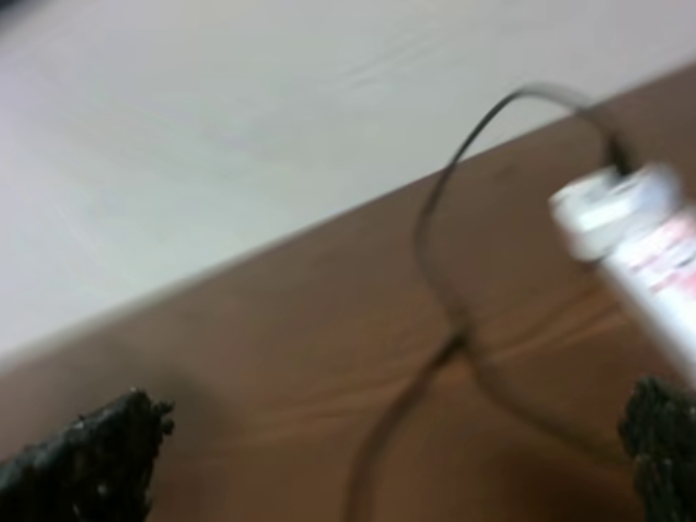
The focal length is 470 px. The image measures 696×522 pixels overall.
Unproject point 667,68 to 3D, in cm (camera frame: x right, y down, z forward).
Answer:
(37.4, -22.5, 52.0)

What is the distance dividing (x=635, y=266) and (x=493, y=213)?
0.597 ft

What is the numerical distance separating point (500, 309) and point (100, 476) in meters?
0.306

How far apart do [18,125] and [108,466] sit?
64.8 cm

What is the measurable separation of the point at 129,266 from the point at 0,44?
294 mm

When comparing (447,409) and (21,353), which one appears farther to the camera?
(21,353)

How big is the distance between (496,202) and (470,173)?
0.091 m

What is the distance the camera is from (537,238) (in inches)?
15.35

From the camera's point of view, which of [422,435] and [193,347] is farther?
[193,347]

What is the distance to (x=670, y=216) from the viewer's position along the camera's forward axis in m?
0.297

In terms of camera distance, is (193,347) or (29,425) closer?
(193,347)

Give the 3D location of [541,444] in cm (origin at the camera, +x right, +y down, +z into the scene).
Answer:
(10.4, 9.9, 24.6)

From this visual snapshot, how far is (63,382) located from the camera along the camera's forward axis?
2.045 ft

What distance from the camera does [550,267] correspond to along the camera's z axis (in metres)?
0.352

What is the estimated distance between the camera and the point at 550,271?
0.349 meters

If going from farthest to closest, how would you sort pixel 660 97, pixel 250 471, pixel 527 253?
pixel 660 97
pixel 527 253
pixel 250 471

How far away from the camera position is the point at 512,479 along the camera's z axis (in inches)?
9.41

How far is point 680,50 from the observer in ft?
1.674

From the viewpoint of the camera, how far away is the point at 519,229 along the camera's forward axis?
411mm

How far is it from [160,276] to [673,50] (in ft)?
2.345

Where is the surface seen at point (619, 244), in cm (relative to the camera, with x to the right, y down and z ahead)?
(17.9, -1.1, 29.6)

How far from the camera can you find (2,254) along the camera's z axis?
678 mm

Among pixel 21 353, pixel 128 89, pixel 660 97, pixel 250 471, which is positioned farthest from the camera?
pixel 21 353
